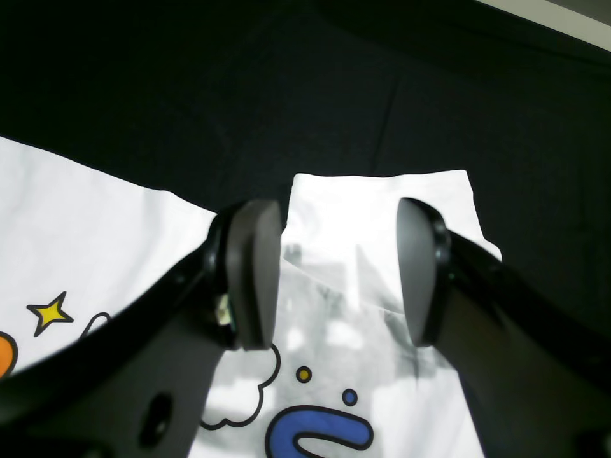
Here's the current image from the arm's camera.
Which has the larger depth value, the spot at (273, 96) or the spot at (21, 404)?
The spot at (273, 96).
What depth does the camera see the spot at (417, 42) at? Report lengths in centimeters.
40.0cm.
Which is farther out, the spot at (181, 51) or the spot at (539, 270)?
The spot at (181, 51).
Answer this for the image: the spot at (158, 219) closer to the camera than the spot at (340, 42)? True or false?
True.
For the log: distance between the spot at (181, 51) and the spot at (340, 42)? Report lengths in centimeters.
16.7cm.
